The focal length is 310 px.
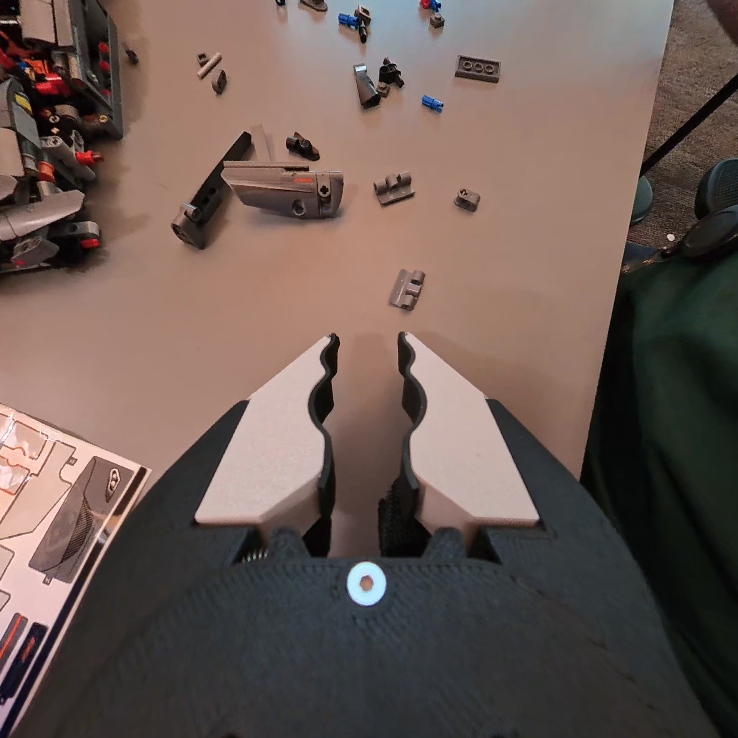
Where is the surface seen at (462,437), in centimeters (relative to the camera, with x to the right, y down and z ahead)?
(2.4, 1.8, 8.1)

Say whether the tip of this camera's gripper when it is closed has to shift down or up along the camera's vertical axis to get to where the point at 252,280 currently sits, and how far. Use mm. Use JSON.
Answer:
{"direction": "up", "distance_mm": 39}

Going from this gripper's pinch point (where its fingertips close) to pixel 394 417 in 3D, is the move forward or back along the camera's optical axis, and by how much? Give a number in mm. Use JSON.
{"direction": "forward", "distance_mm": 25}

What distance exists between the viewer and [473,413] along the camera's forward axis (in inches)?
3.48

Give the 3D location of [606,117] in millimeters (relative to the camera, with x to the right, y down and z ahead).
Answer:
(171, -180, 222)

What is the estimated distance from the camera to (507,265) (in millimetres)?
197

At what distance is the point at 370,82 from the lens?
0.214m

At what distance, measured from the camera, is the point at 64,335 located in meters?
0.181

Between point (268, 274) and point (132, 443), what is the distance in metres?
0.122

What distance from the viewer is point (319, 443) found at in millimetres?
79

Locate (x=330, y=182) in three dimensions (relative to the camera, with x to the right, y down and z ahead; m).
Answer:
(-0.023, -0.111, 0.184)

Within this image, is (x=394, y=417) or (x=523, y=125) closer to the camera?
(x=394, y=417)

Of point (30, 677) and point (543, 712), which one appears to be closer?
point (543, 712)

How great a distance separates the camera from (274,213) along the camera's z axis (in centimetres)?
20.1

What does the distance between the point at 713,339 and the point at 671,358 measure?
17mm

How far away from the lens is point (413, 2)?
240 mm

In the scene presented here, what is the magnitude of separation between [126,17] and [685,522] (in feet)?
1.563

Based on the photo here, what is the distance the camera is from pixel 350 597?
0.049 m

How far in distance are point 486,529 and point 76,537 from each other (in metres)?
0.205

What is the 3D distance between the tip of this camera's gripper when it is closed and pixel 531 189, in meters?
0.163

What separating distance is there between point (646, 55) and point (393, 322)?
0.952 feet

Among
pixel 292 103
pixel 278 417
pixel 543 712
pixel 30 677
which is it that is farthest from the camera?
pixel 292 103

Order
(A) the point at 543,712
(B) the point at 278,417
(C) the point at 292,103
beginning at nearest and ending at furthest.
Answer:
(A) the point at 543,712 < (B) the point at 278,417 < (C) the point at 292,103

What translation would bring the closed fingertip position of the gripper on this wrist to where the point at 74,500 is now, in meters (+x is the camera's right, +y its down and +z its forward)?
(-0.154, 0.084, 0.010)

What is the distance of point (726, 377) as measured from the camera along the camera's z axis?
5.53 inches

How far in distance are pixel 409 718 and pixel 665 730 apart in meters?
0.030
